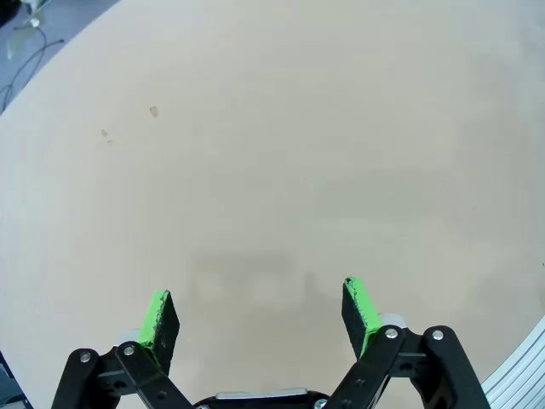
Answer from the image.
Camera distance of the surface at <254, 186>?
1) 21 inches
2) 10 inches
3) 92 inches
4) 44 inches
2) 10 inches
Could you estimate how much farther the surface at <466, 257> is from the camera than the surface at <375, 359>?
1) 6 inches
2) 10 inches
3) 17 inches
1) 6 inches
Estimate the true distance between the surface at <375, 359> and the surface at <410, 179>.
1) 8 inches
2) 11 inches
1) 8 inches
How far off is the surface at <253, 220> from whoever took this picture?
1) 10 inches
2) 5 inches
1) 10 inches
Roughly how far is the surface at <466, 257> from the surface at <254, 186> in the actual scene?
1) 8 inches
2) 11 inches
1) 8 inches
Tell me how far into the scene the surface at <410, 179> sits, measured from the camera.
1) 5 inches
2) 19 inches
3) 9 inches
3) 9 inches
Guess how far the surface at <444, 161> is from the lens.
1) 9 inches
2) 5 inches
1) 9 inches
